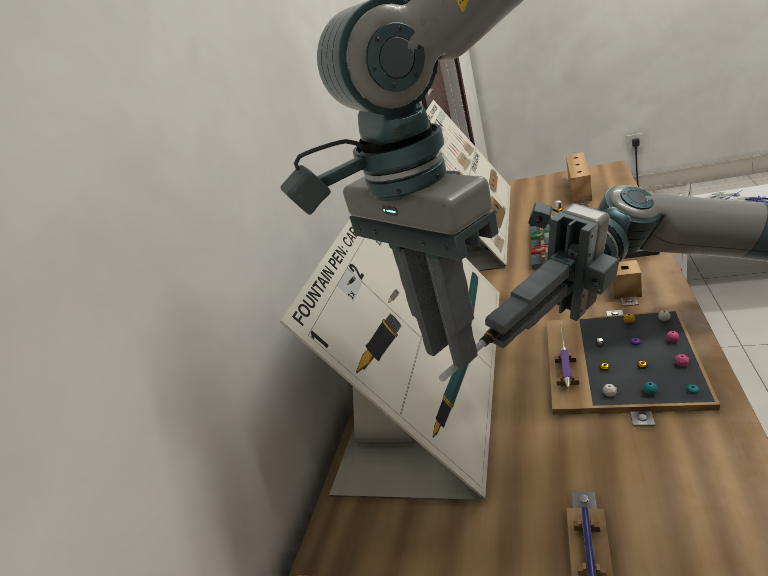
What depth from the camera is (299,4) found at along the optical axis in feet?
2.49

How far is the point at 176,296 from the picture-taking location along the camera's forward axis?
0.45 metres

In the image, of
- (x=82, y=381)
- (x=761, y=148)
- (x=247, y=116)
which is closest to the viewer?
(x=82, y=381)

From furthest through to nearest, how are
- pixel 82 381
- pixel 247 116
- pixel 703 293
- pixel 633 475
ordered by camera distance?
pixel 703 293, pixel 247 116, pixel 633 475, pixel 82 381

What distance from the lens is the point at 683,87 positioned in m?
2.56

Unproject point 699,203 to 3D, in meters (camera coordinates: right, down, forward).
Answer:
(0.392, -0.105, 0.617)

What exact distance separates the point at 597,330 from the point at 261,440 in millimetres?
494

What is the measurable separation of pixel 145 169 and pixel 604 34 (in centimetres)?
273.0

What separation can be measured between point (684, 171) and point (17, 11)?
3121mm

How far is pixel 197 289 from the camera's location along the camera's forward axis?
1.557 feet

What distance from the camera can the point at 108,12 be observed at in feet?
1.35

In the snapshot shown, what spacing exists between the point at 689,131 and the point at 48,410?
3113mm

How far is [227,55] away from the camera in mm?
565

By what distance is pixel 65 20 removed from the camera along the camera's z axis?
373mm

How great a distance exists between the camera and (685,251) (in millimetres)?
636

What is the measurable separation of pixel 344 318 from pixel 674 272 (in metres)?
0.58

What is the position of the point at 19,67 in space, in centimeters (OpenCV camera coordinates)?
(-24.6, -14.9, 33.5)

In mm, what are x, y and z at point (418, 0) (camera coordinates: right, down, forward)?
(22, -183, 316)

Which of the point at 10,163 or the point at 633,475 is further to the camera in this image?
the point at 633,475

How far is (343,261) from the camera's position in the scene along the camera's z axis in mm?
602

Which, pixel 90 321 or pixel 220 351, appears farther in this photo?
pixel 220 351

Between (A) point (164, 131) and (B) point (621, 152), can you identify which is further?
(B) point (621, 152)

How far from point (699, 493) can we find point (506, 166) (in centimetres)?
268.4
